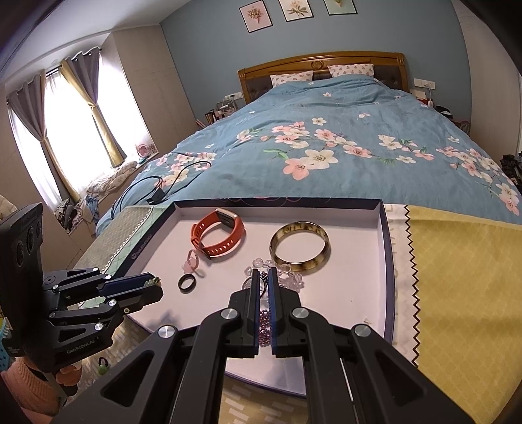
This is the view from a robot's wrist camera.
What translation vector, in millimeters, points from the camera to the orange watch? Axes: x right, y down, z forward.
(-37, -7, 239)
